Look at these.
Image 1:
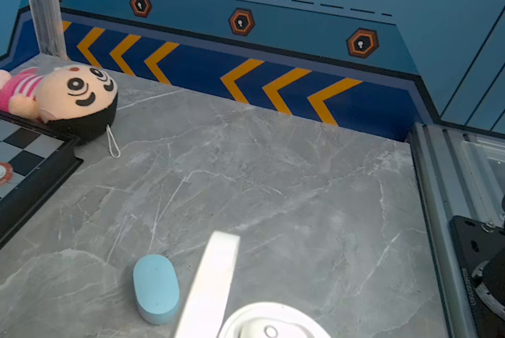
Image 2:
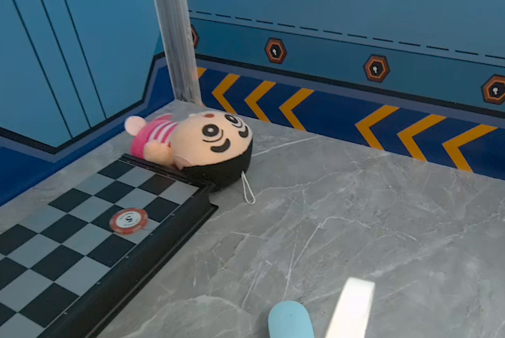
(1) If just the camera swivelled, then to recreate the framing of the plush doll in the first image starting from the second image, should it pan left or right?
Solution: Right
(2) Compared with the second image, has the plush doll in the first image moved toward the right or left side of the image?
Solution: Left
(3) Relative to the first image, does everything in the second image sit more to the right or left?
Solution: Right
